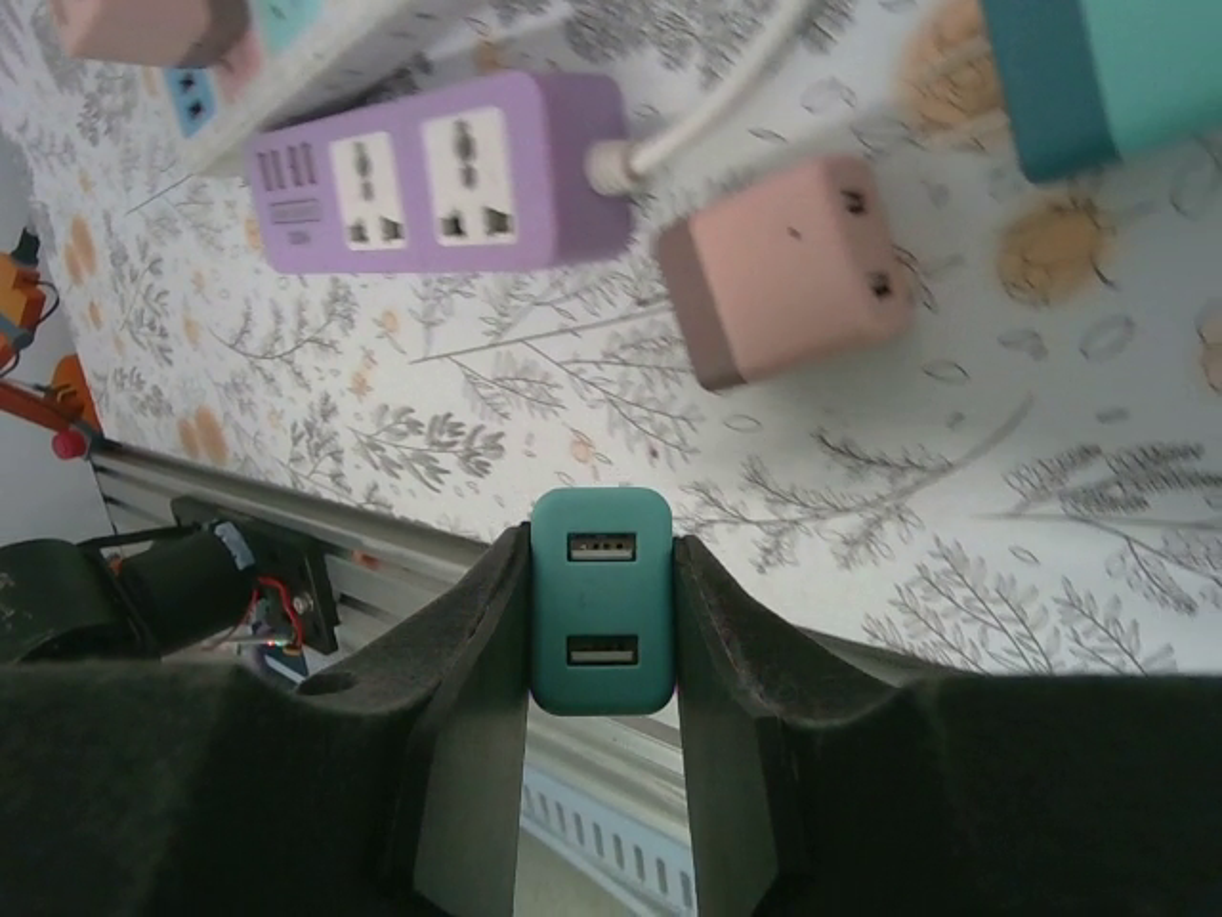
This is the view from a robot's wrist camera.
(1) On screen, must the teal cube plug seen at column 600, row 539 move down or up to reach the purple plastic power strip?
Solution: up
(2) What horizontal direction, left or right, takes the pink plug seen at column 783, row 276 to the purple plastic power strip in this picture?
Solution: left
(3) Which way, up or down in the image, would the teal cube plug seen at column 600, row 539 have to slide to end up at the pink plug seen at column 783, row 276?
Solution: up
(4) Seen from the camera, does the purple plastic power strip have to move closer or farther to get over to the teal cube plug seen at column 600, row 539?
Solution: closer
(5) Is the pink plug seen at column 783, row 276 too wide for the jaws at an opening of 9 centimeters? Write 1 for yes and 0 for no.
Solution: 0
